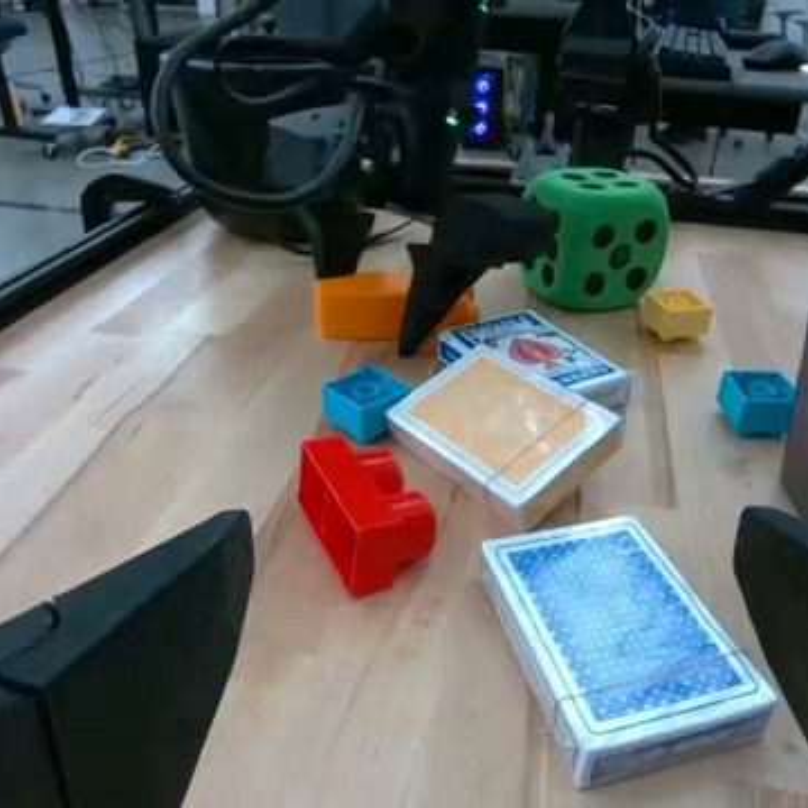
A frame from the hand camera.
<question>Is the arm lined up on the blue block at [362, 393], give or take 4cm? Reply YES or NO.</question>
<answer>NO</answer>
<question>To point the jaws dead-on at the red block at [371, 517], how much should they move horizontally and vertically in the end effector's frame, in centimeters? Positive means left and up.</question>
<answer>(3.5, -7.7)</answer>
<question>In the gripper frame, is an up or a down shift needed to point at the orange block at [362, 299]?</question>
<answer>down</answer>
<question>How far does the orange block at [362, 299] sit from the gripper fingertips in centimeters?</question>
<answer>35.5</answer>
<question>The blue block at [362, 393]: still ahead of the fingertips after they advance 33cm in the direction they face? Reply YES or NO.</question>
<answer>NO</answer>
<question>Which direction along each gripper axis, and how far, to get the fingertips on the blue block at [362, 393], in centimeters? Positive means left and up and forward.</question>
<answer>(4.8, -6.3, 25.3)</answer>
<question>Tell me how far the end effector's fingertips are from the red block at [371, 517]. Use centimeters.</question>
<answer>17.1</answer>
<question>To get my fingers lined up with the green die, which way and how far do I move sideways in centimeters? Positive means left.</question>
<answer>-9.7</answer>
